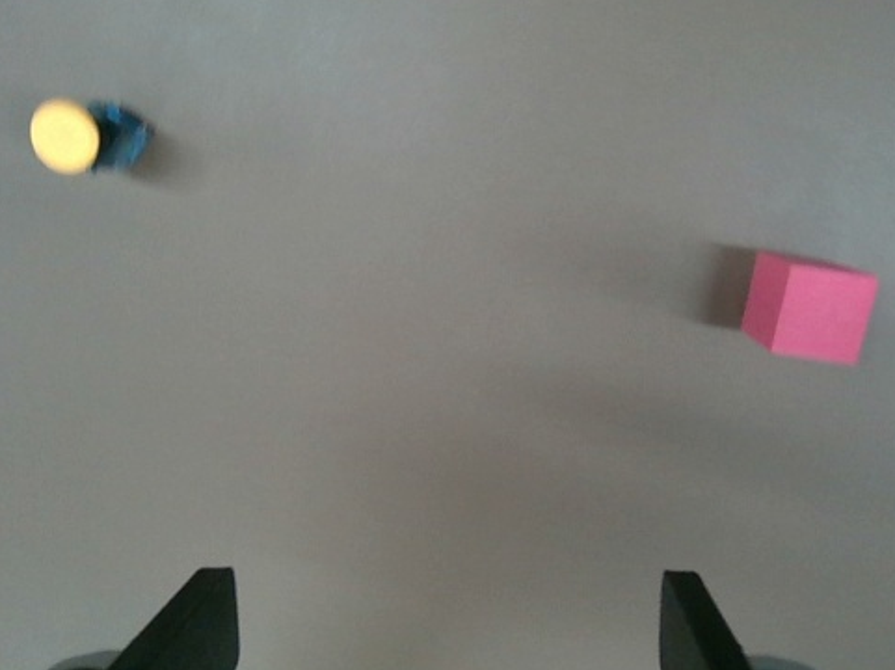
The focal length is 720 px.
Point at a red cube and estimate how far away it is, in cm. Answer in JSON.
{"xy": [808, 308], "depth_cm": 46.5}
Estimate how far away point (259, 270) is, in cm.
51.6
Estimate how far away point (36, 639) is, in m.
0.60
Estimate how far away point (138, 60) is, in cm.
47.7
